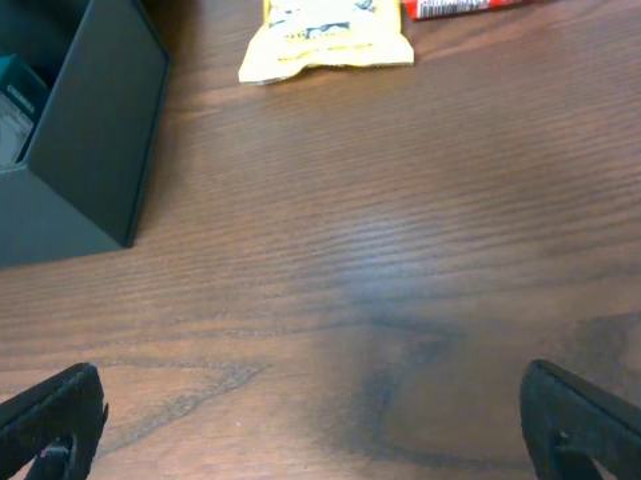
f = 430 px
camera-nearest of the point at [285, 359] and the point at [345, 152]	The point at [285, 359].
camera-nearest of the point at [458, 178] and the point at [269, 79]	The point at [458, 178].
camera-nearest of the point at [23, 340] and the point at [422, 295]	The point at [422, 295].
